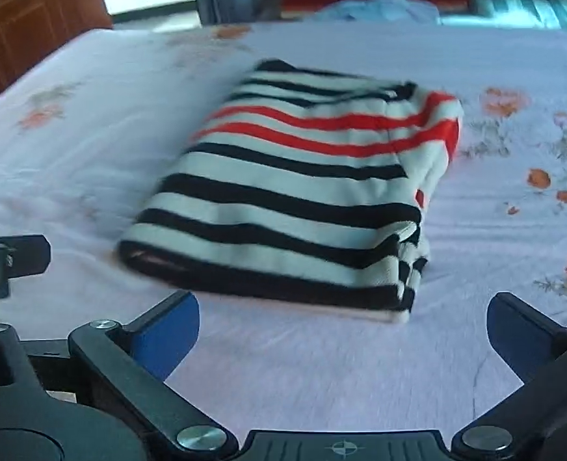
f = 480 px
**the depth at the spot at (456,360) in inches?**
10.5 inches, roughly.

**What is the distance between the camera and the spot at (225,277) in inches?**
Close to 12.4 inches.

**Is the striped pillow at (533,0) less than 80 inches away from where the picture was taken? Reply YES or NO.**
YES

